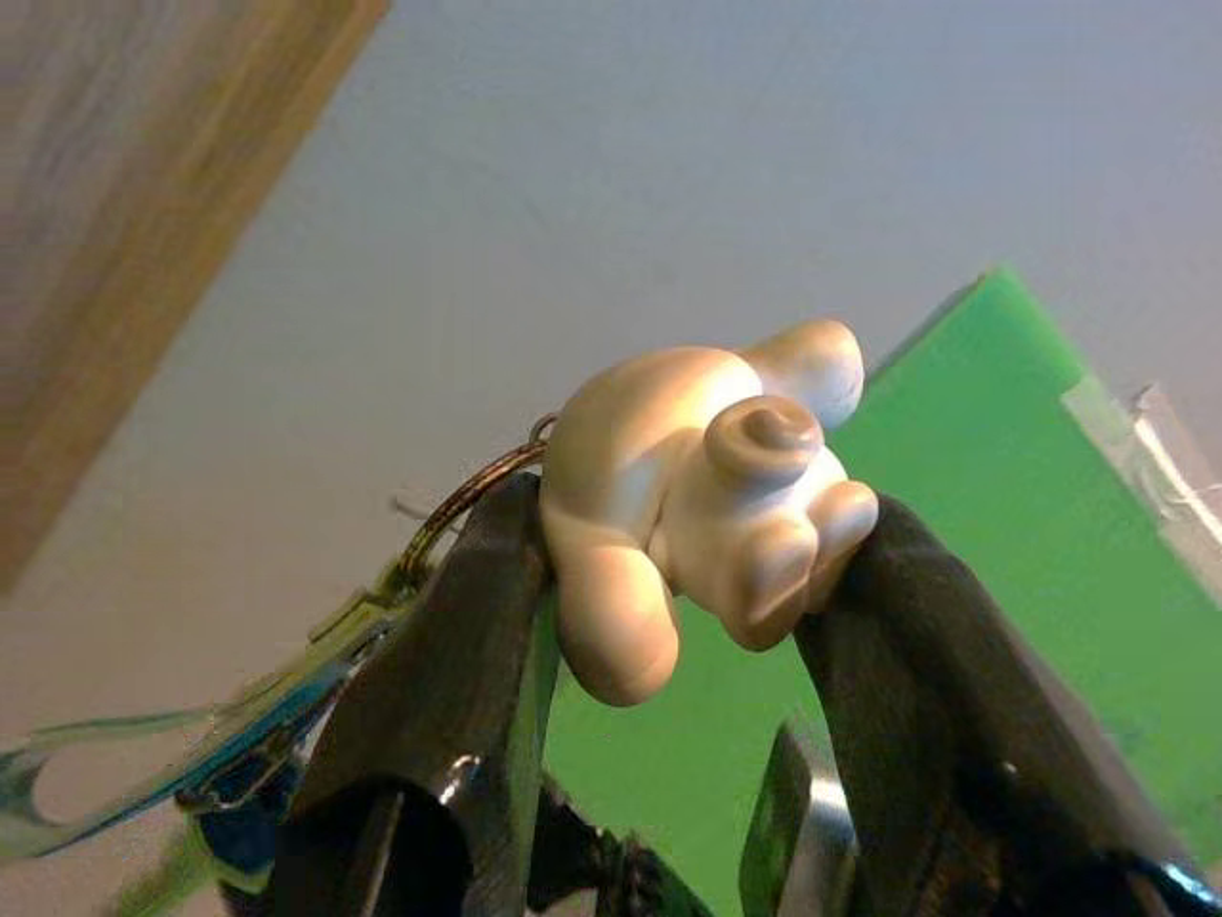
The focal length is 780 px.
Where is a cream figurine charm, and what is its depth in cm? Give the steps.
Position in the image: (694, 482)
Edges: (548, 546), (865, 485)
Size in pixels = √((865 - 548)² + (546 - 485)²) = 323 px
Real size ≈ 3.5 cm
Depth = focal length · real size / size in pixels = 780 · 3.5 / 323 = 8.5 cm
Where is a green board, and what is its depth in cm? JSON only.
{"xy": [965, 430], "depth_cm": 42.7}
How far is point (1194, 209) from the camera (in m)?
0.393
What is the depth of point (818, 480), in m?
0.082
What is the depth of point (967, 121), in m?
0.370
